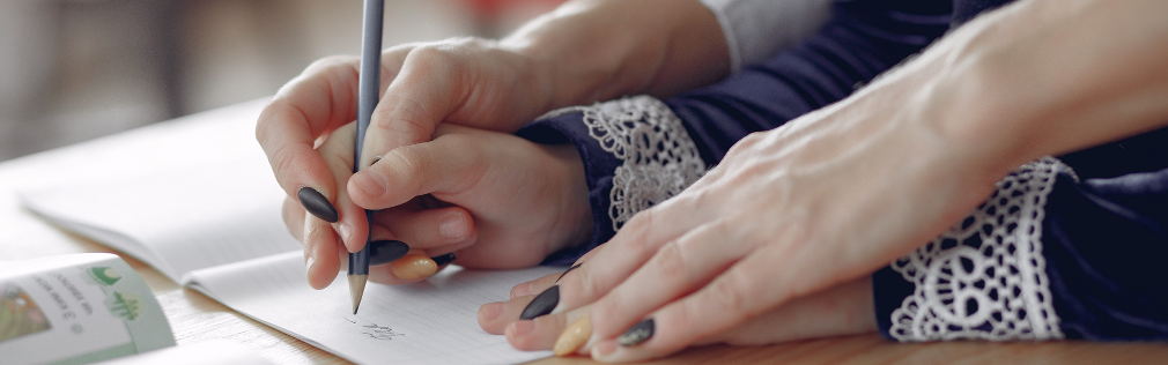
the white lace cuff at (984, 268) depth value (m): 0.492
